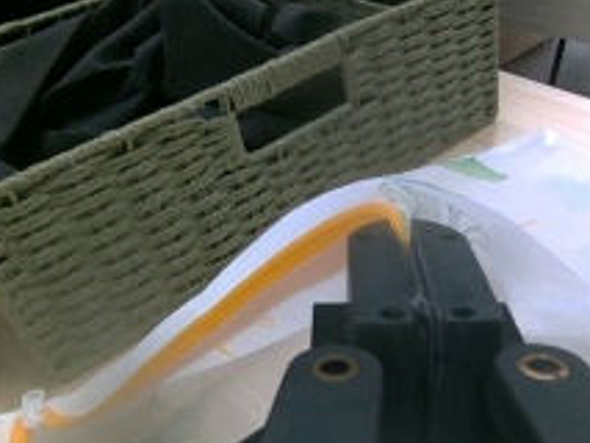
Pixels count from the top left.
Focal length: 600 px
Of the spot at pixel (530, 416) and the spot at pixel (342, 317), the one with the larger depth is the spot at pixel (342, 317).
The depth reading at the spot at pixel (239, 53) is 39.6 cm.
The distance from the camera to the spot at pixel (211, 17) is 39.6 cm.
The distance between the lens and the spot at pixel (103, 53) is 42.5 cm.
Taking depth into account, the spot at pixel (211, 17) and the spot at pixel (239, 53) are 2.9 cm apart.
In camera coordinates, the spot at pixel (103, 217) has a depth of 31.7 cm.
